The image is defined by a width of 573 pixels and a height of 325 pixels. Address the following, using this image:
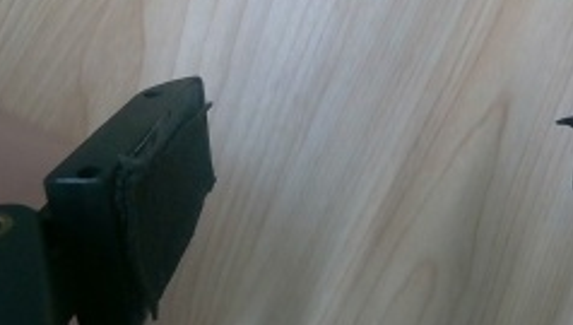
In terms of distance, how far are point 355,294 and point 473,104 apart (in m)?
0.063

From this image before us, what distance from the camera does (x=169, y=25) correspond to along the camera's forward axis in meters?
0.178

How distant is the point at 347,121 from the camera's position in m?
0.154

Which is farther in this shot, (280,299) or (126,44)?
(126,44)

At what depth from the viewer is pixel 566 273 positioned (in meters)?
0.130

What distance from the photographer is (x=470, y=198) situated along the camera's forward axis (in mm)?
140

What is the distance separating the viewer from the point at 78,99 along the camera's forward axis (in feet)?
0.609

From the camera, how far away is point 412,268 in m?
0.143

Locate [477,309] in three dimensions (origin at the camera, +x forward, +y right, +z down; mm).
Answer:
(137, 51, 39)

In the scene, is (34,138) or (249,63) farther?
(34,138)

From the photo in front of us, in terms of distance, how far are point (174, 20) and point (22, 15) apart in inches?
2.41

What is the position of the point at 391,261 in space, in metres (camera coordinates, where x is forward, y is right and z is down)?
(0.146, 0.029, 0.027)

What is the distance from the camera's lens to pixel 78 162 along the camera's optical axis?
0.256 feet

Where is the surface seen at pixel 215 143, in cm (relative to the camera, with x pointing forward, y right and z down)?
(16.7, -2.1, -0.6)

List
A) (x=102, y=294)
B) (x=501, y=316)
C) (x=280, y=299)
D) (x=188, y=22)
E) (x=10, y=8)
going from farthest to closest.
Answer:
(x=10, y=8) → (x=188, y=22) → (x=280, y=299) → (x=501, y=316) → (x=102, y=294)

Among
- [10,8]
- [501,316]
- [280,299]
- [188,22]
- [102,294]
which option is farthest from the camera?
[10,8]

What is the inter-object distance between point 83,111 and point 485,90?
0.429ft

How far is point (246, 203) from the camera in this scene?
0.530 feet

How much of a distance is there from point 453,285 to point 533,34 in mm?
74

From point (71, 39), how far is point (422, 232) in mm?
136

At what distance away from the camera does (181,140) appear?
3.67 inches

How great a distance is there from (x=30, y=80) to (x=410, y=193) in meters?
0.138
